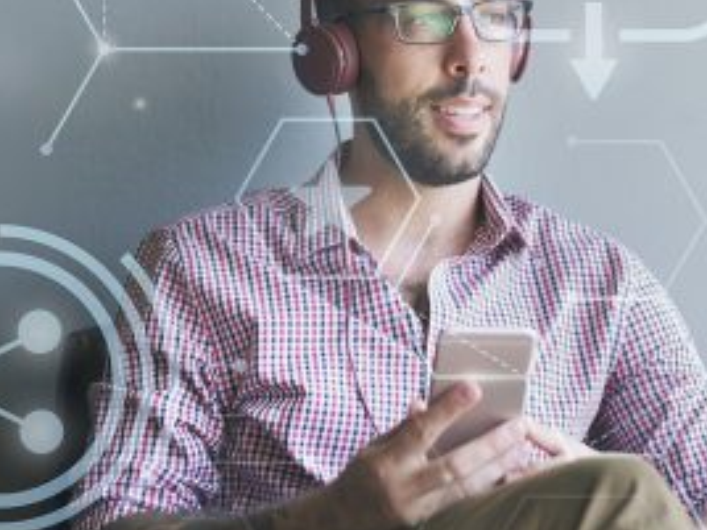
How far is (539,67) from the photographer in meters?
1.40

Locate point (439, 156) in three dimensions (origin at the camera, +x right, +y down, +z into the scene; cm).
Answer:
(7, -9, 148)

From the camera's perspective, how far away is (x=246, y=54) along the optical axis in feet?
4.54

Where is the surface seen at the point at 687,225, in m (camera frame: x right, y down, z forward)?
(0.26, -0.03, 1.45)

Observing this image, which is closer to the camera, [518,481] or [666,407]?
[518,481]

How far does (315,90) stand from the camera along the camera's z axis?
1.41 metres

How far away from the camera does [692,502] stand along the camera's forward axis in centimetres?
148

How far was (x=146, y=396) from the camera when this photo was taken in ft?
4.73

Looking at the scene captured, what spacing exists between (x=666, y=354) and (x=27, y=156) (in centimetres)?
54

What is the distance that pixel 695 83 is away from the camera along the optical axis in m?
1.41

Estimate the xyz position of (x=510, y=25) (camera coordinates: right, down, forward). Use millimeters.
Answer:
(119, -183, 1390)

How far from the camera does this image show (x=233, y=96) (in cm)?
139

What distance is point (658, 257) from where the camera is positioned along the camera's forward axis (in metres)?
1.48

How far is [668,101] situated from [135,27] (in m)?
0.41

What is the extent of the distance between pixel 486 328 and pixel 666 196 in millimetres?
176

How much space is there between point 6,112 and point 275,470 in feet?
1.19

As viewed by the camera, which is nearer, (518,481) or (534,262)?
(518,481)

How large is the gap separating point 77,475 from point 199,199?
0.79ft

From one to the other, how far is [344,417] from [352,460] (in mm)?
121

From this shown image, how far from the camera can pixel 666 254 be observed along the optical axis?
147 centimetres
